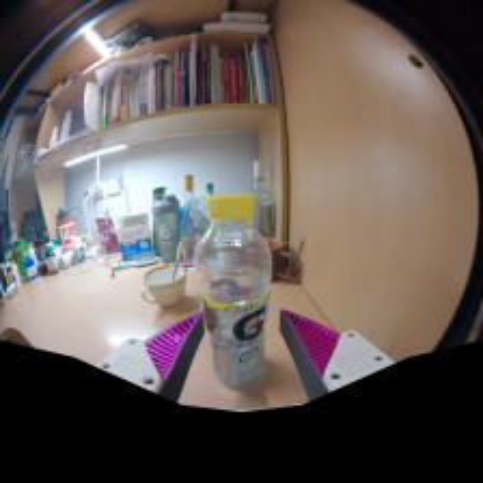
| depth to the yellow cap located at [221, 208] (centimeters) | 14.8 |
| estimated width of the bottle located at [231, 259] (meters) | 0.065 |
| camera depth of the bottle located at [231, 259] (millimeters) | 150 |
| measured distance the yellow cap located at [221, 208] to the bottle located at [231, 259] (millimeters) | 42 |
